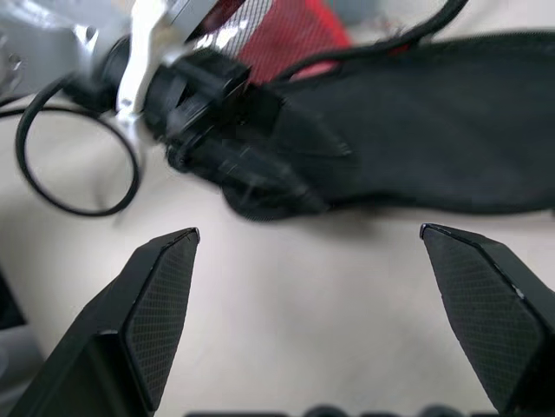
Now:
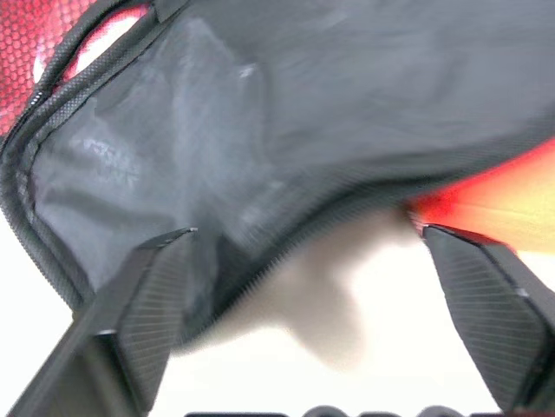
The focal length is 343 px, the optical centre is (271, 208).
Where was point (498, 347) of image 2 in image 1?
on the gripper
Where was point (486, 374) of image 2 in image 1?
on the gripper
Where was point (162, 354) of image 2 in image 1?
on the gripper
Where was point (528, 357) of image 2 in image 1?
on the gripper
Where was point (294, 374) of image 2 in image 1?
hidden
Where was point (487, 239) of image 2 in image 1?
on the gripper
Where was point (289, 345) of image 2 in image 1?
hidden
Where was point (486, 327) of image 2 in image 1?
on the gripper
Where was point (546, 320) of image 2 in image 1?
on the gripper
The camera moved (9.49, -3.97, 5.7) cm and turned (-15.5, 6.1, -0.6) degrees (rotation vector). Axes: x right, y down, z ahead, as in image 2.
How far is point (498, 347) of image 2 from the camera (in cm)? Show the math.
Match in image 1: it moves with the camera, so can't triangulate
Estimated depth: about 7.2 cm
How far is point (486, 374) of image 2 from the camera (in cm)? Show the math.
Match in image 1: it moves with the camera, so can't triangulate
Estimated depth: about 7.6 cm
